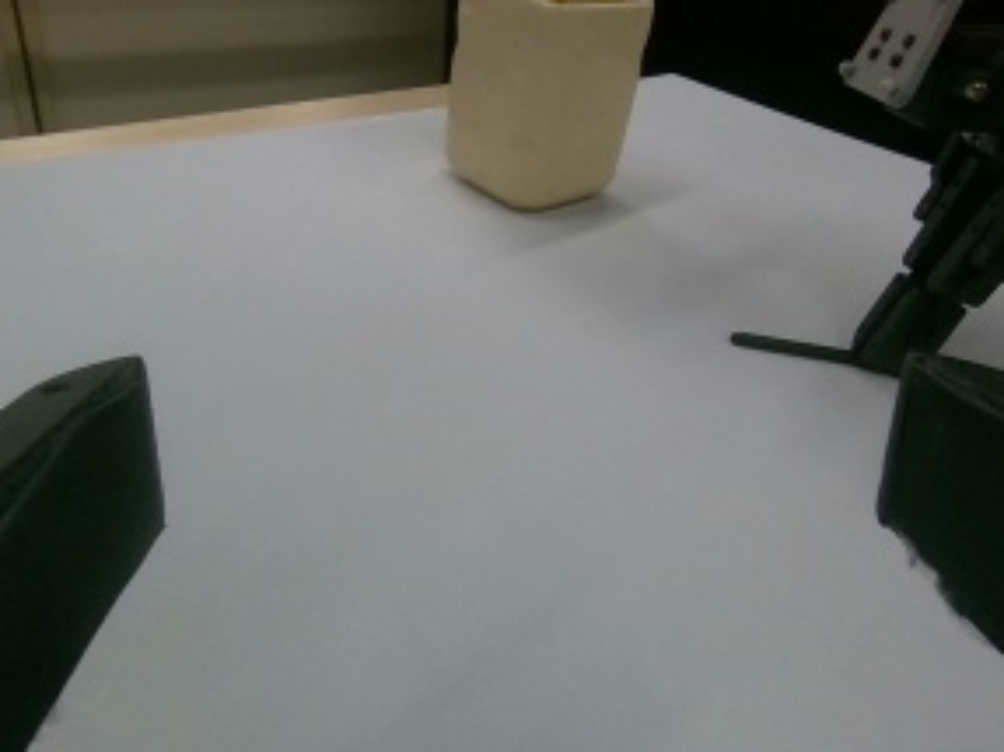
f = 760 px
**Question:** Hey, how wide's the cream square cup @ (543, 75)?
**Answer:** 97 millimetres

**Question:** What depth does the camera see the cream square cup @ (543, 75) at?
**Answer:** 373 millimetres

